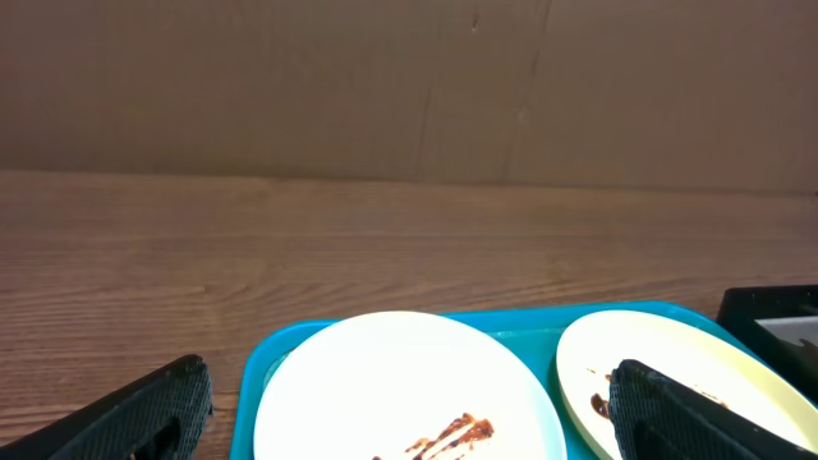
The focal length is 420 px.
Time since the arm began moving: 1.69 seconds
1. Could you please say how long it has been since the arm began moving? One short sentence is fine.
It has been 1.69 seconds since the arm began moving.
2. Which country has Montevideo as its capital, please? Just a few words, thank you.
Uruguay
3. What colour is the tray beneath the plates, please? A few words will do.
Bright blue
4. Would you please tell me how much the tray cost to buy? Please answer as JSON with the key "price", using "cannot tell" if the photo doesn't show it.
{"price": "cannot tell"}
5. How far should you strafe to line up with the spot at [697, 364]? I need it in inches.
Right 9.5 inches
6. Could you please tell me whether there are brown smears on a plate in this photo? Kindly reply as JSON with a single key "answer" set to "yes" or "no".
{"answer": "yes"}
